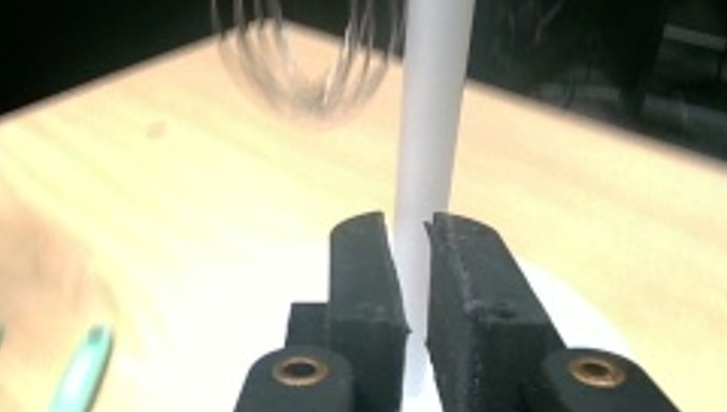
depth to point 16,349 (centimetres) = 32.1
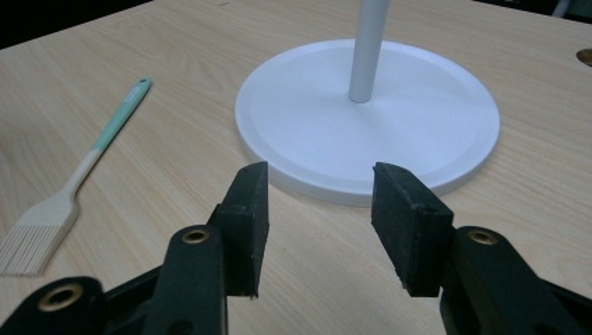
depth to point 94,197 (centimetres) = 20.7
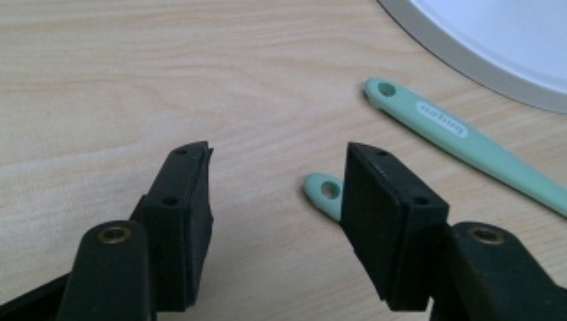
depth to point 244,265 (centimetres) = 12.1
